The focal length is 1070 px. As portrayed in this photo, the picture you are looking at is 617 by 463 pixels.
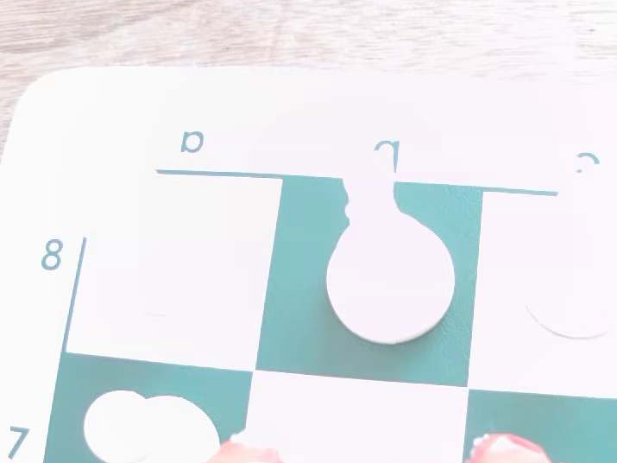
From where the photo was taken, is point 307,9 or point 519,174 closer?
point 519,174

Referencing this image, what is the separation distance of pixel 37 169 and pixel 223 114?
4.0 cm

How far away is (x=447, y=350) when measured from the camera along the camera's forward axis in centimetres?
18.3

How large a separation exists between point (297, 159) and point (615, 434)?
7.8cm

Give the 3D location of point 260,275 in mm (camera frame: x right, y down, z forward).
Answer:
(-9, 8, 194)

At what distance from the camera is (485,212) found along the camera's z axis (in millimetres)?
192

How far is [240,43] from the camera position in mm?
214

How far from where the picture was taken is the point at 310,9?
0.21 m

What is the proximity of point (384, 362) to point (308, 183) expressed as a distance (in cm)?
3.7

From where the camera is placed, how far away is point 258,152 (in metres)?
0.20

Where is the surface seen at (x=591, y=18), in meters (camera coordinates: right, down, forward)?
(0.056, -0.043, 0.204)

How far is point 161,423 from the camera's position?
0.18 metres

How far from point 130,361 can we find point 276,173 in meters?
0.04

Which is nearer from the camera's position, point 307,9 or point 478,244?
point 478,244

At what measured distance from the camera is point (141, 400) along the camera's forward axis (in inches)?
7.38

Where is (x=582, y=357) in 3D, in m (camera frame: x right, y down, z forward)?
(0.047, 0.022, 0.179)

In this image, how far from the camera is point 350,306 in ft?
0.61

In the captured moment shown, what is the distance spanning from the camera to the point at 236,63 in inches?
8.34

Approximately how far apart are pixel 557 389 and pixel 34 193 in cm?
10.8

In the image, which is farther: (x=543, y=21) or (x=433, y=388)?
(x=543, y=21)

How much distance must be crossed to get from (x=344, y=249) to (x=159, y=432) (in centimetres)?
4.7
